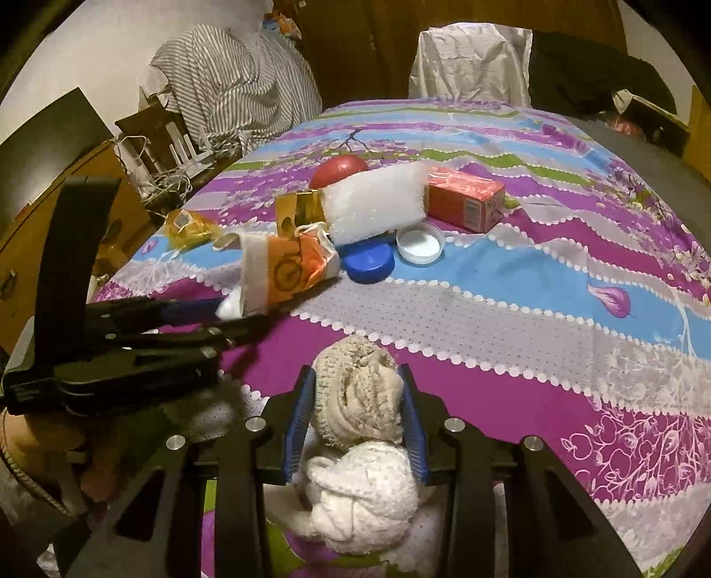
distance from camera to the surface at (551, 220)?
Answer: approximately 9.0 inches
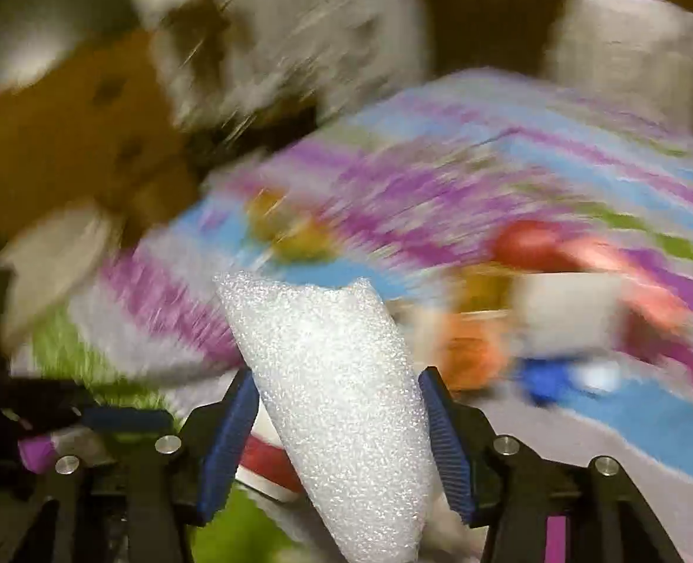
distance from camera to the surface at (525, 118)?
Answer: approximately 24.1 inches
